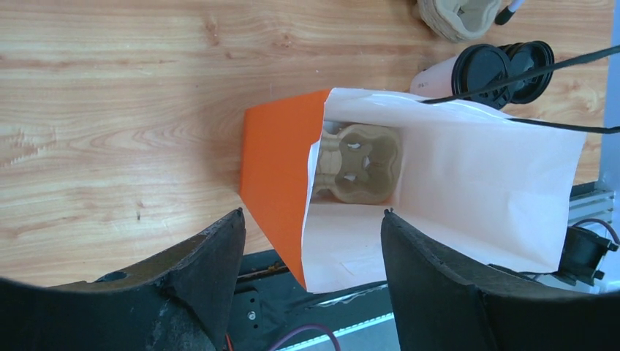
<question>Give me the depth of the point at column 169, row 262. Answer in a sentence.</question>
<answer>Measured from the camera, the point at column 169, row 262 is 8.4cm away.</answer>
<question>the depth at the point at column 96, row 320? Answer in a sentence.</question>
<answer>The distance from the camera to the point at column 96, row 320 is 4.9cm.</answer>
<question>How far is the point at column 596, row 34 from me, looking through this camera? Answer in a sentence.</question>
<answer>The point at column 596, row 34 appears at a camera distance of 61.8cm.</answer>
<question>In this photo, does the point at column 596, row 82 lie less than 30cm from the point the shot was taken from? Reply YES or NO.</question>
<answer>NO</answer>
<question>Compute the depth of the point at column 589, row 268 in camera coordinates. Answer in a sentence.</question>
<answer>The estimated depth of the point at column 589, row 268 from the camera is 47.1cm.</answer>
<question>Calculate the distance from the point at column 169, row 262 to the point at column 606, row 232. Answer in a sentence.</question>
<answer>distance from the point at column 169, row 262 to the point at column 606, row 232 is roughly 97.2cm</answer>
